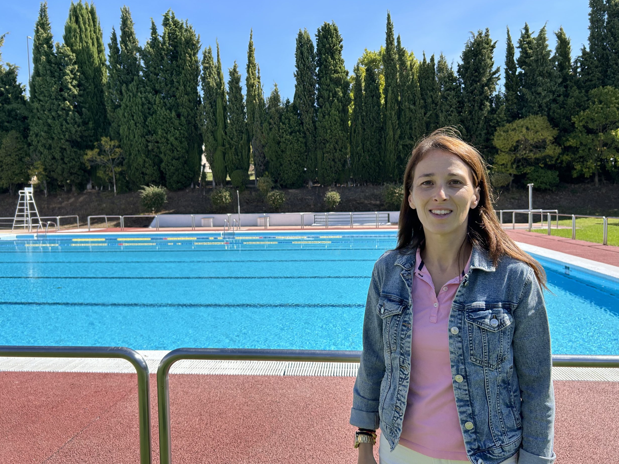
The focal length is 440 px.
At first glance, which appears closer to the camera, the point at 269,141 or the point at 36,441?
the point at 36,441

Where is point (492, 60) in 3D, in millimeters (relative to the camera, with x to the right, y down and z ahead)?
(10928, -10213, 26301)

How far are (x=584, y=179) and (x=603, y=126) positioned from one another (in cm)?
367

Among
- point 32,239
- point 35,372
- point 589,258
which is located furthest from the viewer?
point 32,239

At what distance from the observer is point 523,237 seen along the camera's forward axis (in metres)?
14.1

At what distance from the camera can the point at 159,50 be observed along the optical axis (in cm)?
2773

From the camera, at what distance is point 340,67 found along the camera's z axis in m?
27.6

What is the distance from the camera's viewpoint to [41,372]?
12.4 ft

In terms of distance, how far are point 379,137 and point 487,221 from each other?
1092 inches

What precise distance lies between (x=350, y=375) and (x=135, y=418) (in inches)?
65.2

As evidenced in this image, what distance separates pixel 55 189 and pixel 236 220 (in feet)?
51.4

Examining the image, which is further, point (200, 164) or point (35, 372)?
point (200, 164)

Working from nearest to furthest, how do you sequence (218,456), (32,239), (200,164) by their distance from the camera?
(218,456) < (32,239) < (200,164)

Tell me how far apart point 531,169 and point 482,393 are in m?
28.2

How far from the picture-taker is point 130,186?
29189 mm

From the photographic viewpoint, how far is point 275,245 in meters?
14.9

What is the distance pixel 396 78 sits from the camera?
27.5 metres

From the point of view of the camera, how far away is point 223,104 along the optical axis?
28520mm

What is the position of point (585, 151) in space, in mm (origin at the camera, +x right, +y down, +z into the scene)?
(15905, -4663, 25397)

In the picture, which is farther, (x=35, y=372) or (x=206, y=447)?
(x=35, y=372)

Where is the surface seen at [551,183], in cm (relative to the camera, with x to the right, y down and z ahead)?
(1436, -286, 2617)

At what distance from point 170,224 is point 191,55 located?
39.2ft

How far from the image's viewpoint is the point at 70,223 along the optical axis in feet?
87.2
